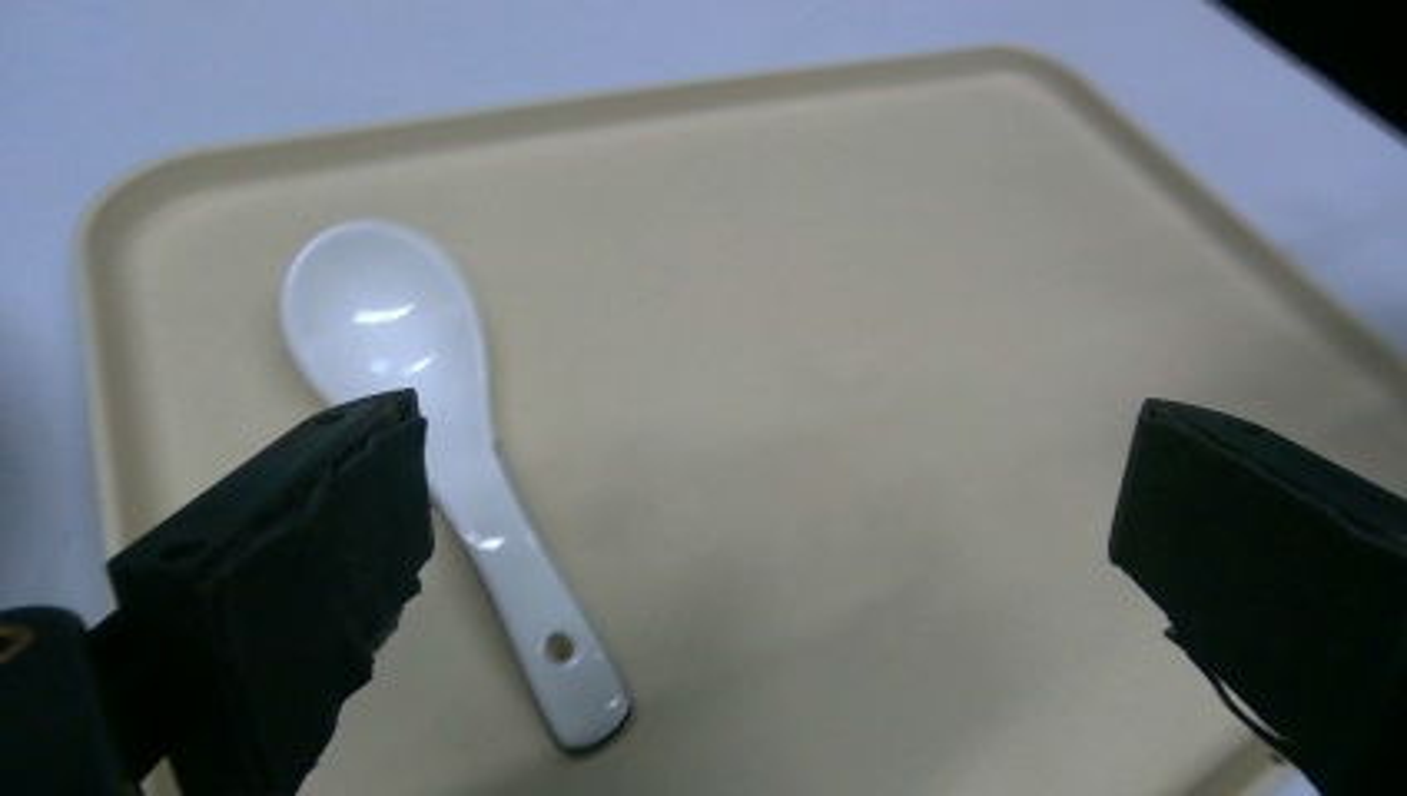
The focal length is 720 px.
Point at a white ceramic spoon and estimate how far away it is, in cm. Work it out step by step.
Position in the image: (443, 449)
Opposite edges: (320, 233), (599, 637)
Span in the image = sqrt((599 - 320)^2 + (637 - 233)^2) = 491 px
Actual span: about 12.0 cm
Distance from the camera = focal length * actual span / span in the image = 720 * 12.0 / 491 = 17.6 cm
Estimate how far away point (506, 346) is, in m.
0.20
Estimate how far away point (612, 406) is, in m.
0.20
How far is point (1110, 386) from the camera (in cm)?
23.8
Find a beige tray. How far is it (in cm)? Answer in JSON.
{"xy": [930, 333], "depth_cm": 23.5}
